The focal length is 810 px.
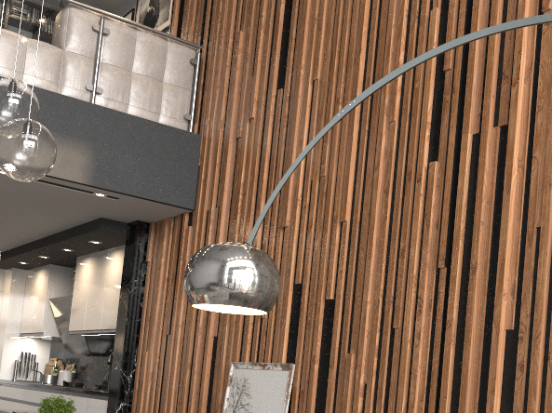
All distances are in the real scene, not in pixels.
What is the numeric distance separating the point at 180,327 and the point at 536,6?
11.4 feet

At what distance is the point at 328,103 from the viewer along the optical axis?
524 centimetres

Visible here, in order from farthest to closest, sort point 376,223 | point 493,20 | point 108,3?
point 108,3, point 376,223, point 493,20

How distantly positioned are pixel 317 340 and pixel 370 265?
593mm

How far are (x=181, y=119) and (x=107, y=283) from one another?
6.82ft

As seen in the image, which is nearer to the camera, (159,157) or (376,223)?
(376,223)

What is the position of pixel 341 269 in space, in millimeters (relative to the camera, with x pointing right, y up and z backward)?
(379, -367, -4776)

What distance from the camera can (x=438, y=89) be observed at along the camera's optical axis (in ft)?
14.7

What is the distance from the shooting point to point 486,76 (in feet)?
13.7

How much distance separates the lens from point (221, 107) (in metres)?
6.40

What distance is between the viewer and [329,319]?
15.7 ft

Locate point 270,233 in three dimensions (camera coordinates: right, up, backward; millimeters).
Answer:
(-38, -179, -5481)

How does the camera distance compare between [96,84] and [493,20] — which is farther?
[96,84]

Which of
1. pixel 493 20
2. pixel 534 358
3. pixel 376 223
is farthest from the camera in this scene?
pixel 376 223

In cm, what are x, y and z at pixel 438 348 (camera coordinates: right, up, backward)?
(80, -70, -401)

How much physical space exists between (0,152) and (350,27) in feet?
9.09

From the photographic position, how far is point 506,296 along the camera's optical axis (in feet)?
12.3

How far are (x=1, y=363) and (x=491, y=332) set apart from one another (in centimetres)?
746

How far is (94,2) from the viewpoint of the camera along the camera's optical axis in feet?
33.4

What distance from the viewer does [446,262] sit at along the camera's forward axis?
410 centimetres

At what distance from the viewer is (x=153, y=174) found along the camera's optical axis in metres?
6.30

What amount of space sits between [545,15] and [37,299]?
321 inches

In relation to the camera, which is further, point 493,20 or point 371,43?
point 371,43
